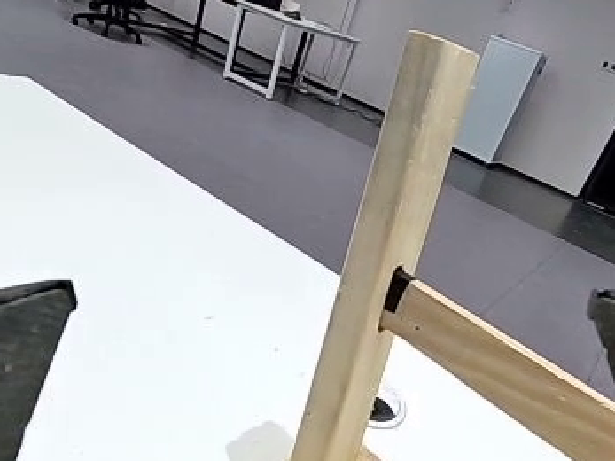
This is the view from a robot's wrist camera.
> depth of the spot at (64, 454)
10.1in
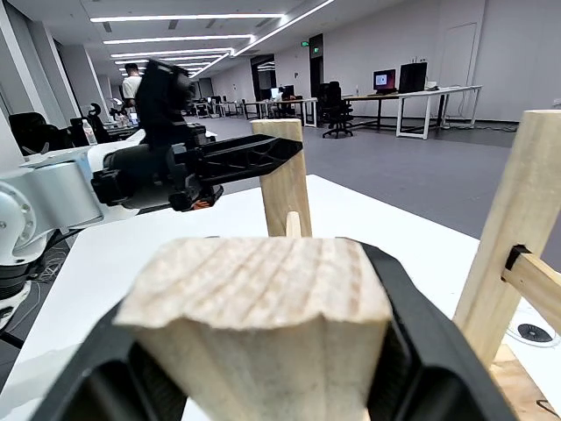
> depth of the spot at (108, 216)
8.5in
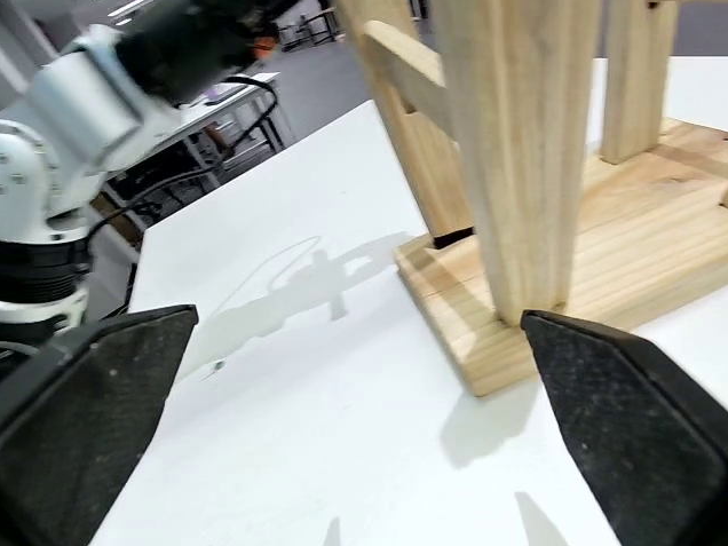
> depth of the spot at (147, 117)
7.7in
